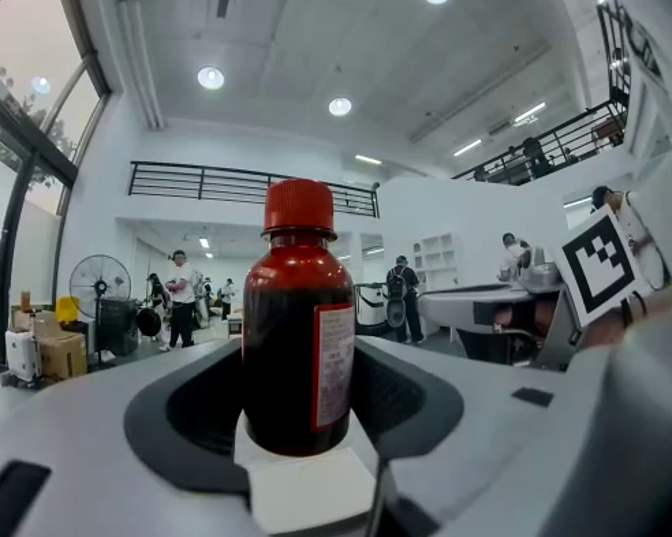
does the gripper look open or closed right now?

it looks open, with its jaws spread apart around the bottle.

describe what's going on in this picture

a dark reddish bottle with a red cap is right up close to the camera, with grey and black gripper parts around it. behind it is a big bright room with white walls, a high ceiling and a balcony with black railings. several people are standing around in the background, and there's a large fan and some boxes on the left.

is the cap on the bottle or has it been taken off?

on the bottle

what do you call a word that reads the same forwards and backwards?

it's called a palindrome, like 'level'.

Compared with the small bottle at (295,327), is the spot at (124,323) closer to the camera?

No.

